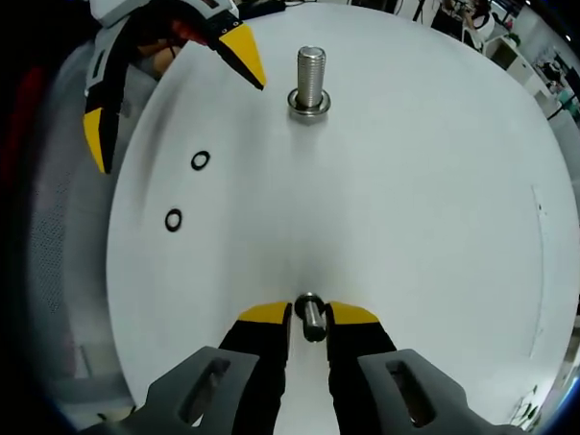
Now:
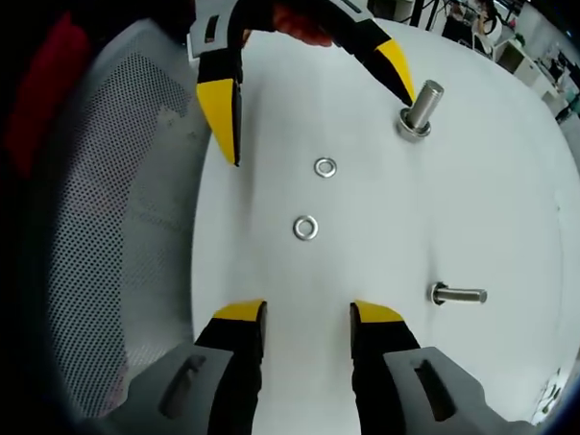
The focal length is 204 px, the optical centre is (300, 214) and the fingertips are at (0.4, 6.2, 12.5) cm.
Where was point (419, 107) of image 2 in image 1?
[303, 82]
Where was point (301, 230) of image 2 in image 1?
[171, 222]
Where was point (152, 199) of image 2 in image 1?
[87, 195]
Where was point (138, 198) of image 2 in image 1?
[76, 195]
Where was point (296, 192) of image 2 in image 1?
[176, 187]
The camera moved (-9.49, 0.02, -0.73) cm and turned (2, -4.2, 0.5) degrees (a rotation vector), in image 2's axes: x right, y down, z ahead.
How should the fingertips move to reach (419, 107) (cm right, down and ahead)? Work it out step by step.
Same point in image 1: (303, 82)
Lens distortion: too large to triangulate
Depth by eye ~ 14.0 cm
Right of the camera ~ 10.5 cm
Down from the camera ~ -9.6 cm
From the fingertips = (right, down, depth) - fingertips = (10.5, -9.6, 14.0) - (0.4, 6.2, 12.5) = (10.1, -15.8, 1.5) cm
Between the fingers? no
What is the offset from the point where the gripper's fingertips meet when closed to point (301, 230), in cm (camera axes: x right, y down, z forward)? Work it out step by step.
Same point in image 1: (171, 222)
Lens distortion: too large to triangulate
Depth by eye ~ 15.8 cm
Right of the camera = (x - centre x) * depth / focal length = (301 - 300) * 15.8 / 204 = 0.1 cm
Down from the camera = (y - centre y) * depth / focal length = (230 - 214) * 15.8 / 204 = 1.2 cm
From the fingertips = (right, down, depth) - fingertips = (0.1, 1.2, 15.8) - (0.4, 6.2, 12.5) = (-0.3, -5.0, 3.3) cm
Between the fingers? no
